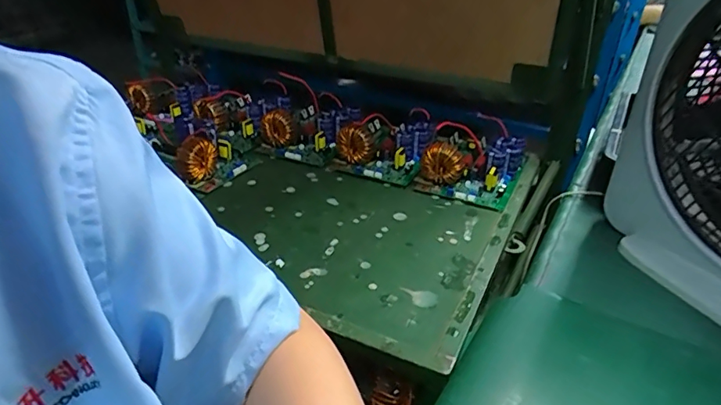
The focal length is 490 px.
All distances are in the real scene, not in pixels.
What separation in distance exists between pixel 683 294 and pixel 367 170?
44.1 cm

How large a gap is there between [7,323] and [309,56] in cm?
77.8

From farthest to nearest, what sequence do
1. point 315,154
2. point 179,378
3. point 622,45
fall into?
point 622,45 → point 315,154 → point 179,378

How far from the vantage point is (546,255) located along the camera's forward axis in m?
0.600

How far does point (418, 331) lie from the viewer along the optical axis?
0.494 m

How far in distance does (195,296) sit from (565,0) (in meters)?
0.650

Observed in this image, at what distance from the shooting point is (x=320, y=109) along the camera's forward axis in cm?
89.9

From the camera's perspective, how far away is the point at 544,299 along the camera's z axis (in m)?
0.535

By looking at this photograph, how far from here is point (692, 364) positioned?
464mm

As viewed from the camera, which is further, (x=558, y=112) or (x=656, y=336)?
(x=558, y=112)

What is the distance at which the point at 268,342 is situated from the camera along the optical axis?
307mm

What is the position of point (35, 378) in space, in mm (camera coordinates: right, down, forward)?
(-139, 75, 211)

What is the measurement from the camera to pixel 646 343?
0.485 meters

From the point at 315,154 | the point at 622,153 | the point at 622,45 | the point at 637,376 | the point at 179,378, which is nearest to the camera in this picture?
the point at 179,378

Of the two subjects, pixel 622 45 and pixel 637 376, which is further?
pixel 622 45

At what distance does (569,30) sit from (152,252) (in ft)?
2.219

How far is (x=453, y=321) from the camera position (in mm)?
502

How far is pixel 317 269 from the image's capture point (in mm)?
578

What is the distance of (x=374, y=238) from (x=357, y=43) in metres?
0.395

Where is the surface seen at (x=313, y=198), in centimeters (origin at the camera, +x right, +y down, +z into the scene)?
(-6.9, -0.6, 72.2)

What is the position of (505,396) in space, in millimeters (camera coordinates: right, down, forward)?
(126, 168, 429)

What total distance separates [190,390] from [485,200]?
52.9cm

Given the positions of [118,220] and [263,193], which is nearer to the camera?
[118,220]
